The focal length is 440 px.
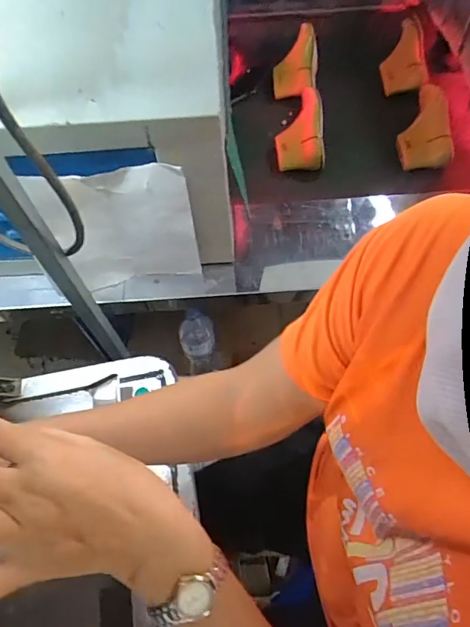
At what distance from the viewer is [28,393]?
2.113ft

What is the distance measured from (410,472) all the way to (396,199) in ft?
2.484

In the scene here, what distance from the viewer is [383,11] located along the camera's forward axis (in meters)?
1.198

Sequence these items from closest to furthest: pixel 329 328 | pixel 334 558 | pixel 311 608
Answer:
pixel 329 328
pixel 334 558
pixel 311 608

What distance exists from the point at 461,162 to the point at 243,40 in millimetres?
694

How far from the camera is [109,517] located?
9.74 inches

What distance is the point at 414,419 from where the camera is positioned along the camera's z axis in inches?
12.11

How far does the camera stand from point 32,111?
585mm

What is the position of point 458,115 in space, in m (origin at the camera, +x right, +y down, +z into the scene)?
(0.574, -0.508, 1.121)

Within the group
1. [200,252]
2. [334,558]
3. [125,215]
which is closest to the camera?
[334,558]

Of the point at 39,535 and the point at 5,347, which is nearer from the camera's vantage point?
the point at 39,535

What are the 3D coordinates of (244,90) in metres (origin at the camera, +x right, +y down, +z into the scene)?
(0.025, -0.573, 1.122)

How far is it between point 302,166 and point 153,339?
604mm

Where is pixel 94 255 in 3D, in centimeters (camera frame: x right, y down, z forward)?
(-26.3, -10.8, 81.8)

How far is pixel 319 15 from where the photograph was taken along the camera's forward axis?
1.263 m

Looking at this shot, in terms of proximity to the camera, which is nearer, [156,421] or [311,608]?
[156,421]

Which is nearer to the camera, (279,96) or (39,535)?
(39,535)

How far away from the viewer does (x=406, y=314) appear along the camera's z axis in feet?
0.991

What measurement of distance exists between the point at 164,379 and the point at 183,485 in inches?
6.10

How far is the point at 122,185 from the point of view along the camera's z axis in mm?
696

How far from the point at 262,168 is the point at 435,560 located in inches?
37.97

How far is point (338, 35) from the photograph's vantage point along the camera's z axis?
118.5 cm

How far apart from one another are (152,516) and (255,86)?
3.683 feet
